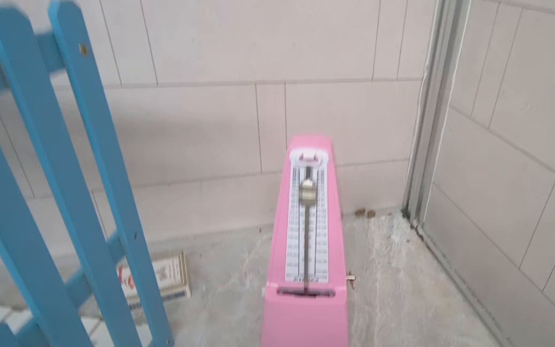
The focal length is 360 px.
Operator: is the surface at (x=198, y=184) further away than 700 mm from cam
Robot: no
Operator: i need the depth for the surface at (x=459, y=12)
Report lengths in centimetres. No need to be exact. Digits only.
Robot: 42
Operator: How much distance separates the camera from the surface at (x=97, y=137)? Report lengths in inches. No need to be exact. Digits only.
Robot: 10
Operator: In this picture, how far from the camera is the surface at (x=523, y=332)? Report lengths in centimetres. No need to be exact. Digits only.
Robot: 35
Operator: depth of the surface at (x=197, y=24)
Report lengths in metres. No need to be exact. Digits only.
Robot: 0.44
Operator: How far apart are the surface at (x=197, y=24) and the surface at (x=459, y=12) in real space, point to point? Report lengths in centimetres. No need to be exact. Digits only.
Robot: 31
